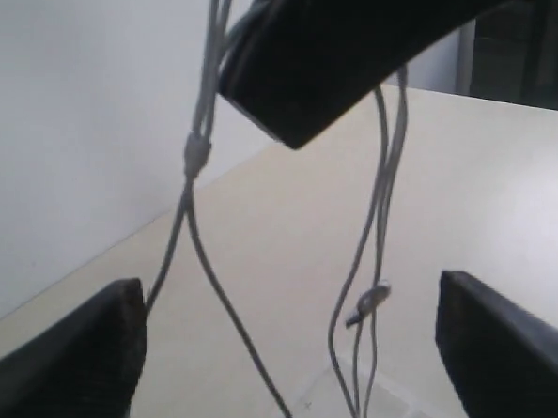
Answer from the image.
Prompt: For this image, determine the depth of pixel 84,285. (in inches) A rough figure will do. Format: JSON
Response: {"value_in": 25}

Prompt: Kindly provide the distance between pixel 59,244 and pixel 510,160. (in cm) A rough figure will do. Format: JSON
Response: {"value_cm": 67}

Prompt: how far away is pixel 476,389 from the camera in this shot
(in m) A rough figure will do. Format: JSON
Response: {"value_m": 0.10}

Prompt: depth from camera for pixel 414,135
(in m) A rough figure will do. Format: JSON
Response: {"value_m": 0.83}

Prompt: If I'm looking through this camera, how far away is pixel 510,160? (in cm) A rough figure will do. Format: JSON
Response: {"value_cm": 73}

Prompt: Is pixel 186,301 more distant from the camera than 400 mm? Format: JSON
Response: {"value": true}

